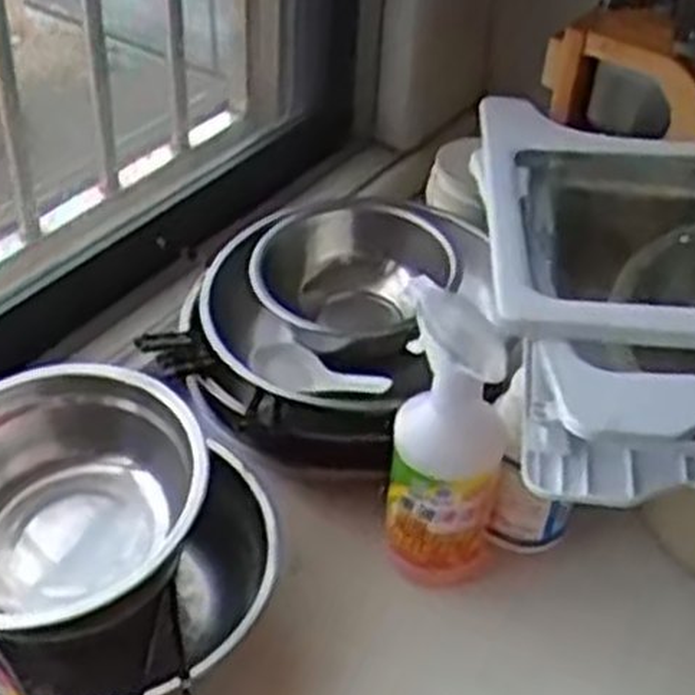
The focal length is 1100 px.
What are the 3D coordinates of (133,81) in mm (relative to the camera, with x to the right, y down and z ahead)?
(-208, -258, 1065)

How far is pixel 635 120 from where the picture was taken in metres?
0.984

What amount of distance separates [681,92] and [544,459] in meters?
0.389

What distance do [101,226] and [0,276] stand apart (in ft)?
0.491

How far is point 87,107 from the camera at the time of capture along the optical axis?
1.020 metres

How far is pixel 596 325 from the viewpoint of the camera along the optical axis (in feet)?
2.235

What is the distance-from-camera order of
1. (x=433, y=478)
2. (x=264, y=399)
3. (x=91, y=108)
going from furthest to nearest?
(x=91, y=108), (x=264, y=399), (x=433, y=478)

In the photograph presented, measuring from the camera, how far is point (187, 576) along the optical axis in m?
0.790

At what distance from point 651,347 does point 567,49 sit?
0.358 meters

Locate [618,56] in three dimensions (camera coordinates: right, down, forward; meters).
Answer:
(0.226, -0.242, 0.915)

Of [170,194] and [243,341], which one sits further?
[170,194]

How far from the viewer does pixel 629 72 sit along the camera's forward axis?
924 mm

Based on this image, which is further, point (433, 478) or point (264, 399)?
point (264, 399)

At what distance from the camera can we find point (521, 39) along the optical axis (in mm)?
1137

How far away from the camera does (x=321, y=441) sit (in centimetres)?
77.8

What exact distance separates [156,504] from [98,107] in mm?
453

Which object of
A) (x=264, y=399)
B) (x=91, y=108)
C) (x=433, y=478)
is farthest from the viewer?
(x=91, y=108)

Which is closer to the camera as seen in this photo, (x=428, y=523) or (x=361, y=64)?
(x=428, y=523)

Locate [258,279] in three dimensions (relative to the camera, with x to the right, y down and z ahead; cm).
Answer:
(-6.5, -5.0, 80.6)

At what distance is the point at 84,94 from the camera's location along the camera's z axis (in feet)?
3.321

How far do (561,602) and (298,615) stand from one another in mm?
195

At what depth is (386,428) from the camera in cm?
76.3

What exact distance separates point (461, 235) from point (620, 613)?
31.5cm
